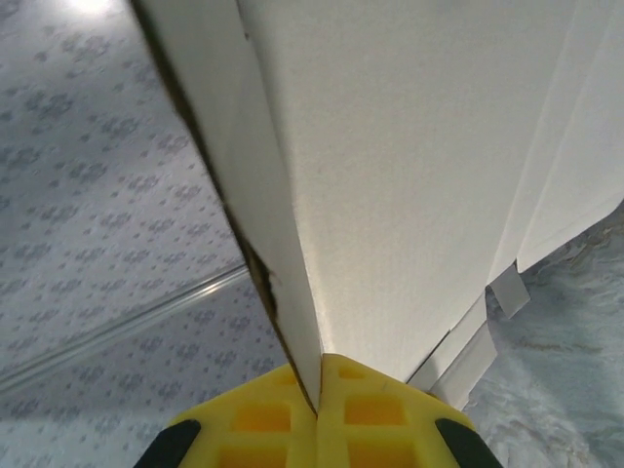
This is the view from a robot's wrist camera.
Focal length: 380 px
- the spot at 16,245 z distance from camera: 57.6 centimetres
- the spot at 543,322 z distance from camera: 49.2 centimetres
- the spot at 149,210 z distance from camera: 67.8 centimetres
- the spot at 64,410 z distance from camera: 77.3 centimetres
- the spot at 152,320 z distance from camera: 89.0 centimetres
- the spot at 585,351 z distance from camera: 45.5 centimetres
